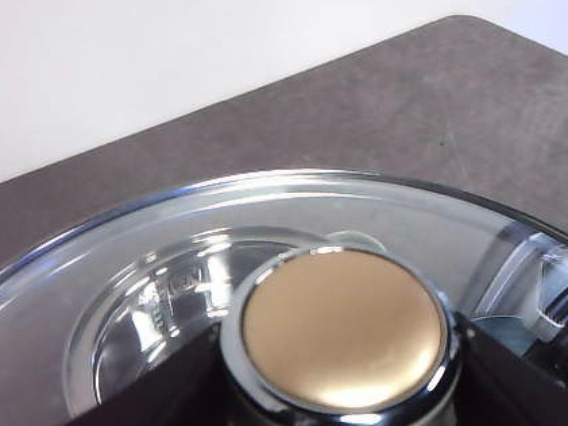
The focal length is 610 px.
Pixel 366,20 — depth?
104.0 cm
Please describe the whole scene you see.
A clear glass lid with a shiny metal rim and a gold-topped knob fills the lower part of the view. Behind it is a dark greyish-brown surface with a rounded corner, and beyond that is a plain white background.
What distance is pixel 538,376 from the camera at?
9.7 cm
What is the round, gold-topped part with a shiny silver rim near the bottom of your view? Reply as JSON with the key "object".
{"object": "lid knob"}
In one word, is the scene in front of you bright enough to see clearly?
Yes
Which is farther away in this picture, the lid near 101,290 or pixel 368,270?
the lid near 101,290
